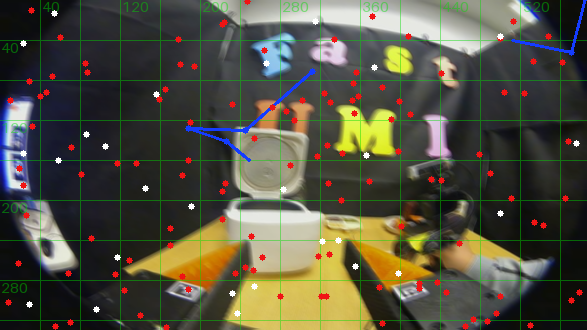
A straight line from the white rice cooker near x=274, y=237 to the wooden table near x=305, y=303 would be 0.182 m long.
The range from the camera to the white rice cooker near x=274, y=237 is 0.392 m.
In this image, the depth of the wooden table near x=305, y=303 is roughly 0.305 m.
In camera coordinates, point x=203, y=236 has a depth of 0.573 m.
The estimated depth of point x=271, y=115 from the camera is 1.070 m.
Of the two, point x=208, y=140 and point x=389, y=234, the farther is point x=208, y=140.
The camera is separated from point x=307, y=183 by 1.048 m.
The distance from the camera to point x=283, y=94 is 1.064 m.
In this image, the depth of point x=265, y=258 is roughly 0.395 m.
